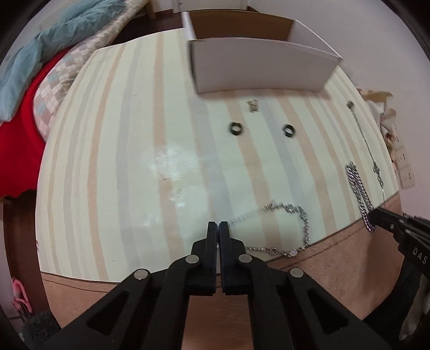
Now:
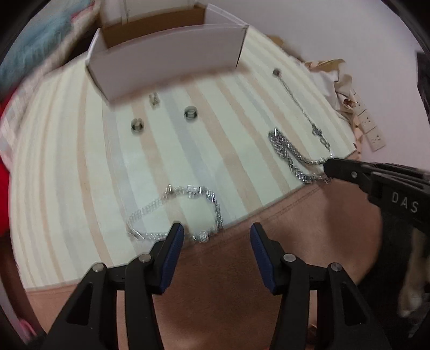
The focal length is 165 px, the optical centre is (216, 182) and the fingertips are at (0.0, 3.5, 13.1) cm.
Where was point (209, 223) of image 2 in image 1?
[298, 240]
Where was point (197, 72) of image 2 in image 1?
[288, 88]
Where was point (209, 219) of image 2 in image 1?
[298, 236]
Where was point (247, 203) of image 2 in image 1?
[327, 226]
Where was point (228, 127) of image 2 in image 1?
[318, 152]
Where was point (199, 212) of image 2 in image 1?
[291, 229]
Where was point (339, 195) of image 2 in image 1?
[382, 230]
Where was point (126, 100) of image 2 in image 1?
[219, 97]
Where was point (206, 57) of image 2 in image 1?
[302, 77]
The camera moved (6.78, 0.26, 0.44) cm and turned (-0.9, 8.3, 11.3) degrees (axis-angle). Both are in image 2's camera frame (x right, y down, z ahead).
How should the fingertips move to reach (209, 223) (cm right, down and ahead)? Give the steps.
In image 1: (298, 240)
Lens distortion: too large to triangulate
Depth by eye ≈ 13.5 cm
Right of the camera = (x − centre x) × depth ÷ focal length = (209 − 216) × 13.5 ÷ 165 = -0.6 cm
Down from the camera = (y − centre y) × depth ÷ focal length = (223 − 182) × 13.5 ÷ 165 = 3.4 cm
Offset = (right, down, depth) − fingertips = (-0.6, 3.4, 13.5) − (0.0, 3.5, 13.1) = (-0.6, -0.1, 0.4) cm
Is that point where the fingertips would close? yes
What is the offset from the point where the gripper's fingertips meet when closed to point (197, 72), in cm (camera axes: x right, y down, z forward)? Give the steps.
In image 1: (288, 88)
Lens distortion: too large to triangulate
Depth by eye ≈ 17.6 cm
Right of the camera ≈ -2.4 cm
Down from the camera ≈ -14.0 cm
Offset = (right, down, depth) − fingertips = (-2.4, -14.0, 17.6) − (0.0, 3.5, 13.1) = (-2.4, -17.5, 4.5) cm
Is that point where the fingertips would close? no
